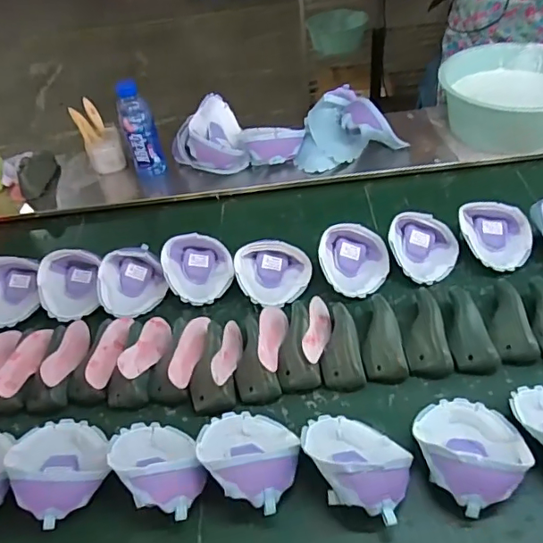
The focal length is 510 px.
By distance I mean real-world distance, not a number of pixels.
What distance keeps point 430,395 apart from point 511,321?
0.554 feet

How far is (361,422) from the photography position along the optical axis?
2.259 ft

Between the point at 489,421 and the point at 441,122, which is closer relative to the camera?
the point at 489,421

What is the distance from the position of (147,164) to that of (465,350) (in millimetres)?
783

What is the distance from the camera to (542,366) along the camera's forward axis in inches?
29.77

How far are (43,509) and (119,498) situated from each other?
88mm

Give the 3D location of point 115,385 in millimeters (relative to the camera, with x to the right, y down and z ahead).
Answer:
(-231, 169, 760)

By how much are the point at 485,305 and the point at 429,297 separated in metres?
0.11

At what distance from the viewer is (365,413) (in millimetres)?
709

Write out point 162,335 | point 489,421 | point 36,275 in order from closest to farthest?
point 489,421 < point 162,335 < point 36,275

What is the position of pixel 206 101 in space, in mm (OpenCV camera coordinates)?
(-140, -367, 1107)

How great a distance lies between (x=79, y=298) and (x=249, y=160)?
0.48 m

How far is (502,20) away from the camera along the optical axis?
4.320 ft

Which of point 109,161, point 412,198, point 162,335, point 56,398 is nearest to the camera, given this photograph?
point 56,398

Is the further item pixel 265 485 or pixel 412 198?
pixel 412 198

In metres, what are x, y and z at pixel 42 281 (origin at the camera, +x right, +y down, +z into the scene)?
(-0.407, 0.018, 0.911)

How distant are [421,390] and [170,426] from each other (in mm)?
358

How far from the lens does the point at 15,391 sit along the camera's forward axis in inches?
30.10

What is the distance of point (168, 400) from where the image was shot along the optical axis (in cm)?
75.2

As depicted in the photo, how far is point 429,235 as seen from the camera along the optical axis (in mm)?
907

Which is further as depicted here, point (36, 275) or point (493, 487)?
point (36, 275)

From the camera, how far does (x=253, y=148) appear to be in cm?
114.1

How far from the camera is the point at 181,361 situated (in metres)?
0.76
